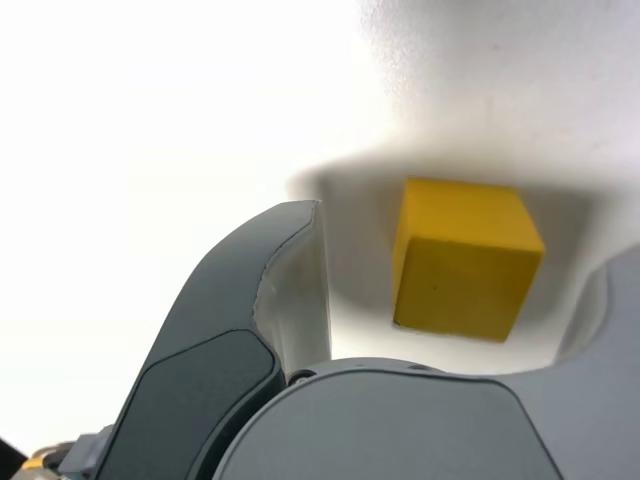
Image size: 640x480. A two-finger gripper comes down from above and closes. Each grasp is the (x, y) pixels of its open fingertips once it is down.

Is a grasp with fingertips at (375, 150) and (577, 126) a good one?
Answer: No

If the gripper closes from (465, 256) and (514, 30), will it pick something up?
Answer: No

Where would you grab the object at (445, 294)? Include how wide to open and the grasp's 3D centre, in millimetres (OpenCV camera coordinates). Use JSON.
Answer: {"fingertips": [[384, 279], [544, 179]], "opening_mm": 63, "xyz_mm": [47, -2, 132]}

